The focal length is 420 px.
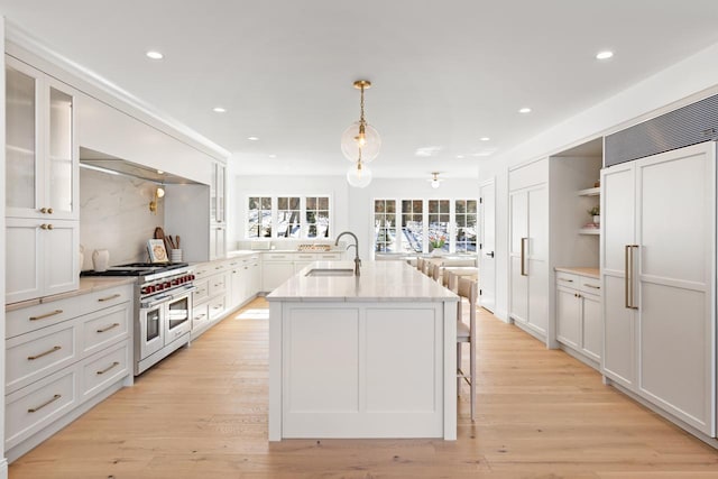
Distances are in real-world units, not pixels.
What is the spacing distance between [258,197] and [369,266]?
467 centimetres

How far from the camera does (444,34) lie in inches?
95.9

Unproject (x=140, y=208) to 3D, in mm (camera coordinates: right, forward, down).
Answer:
(-2448, 4727, -352)

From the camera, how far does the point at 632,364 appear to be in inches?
122

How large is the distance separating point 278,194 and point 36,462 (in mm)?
6632

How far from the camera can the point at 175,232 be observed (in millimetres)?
5371

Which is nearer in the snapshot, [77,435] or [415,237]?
[77,435]

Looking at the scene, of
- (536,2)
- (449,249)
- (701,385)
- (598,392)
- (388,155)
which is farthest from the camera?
(449,249)

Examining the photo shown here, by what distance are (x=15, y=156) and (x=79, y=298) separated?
3.12 feet

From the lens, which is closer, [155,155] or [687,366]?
[687,366]

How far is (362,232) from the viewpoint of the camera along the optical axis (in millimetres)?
8883

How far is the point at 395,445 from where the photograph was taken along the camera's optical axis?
241 cm

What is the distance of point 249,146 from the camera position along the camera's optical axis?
18.7ft

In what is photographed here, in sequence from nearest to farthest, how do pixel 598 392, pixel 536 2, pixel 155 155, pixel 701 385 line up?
pixel 536 2, pixel 701 385, pixel 598 392, pixel 155 155

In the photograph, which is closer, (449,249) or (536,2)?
(536,2)

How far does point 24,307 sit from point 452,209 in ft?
26.0

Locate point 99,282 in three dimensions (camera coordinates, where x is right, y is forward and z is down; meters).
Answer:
(-1.94, 3.15, 0.32)

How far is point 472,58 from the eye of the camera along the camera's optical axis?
9.15 feet

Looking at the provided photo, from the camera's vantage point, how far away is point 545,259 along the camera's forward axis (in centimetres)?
457

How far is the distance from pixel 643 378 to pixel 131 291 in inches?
154

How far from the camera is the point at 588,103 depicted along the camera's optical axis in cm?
366

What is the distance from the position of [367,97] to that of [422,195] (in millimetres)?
5667

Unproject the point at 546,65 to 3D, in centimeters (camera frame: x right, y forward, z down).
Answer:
(129, 288, -119)
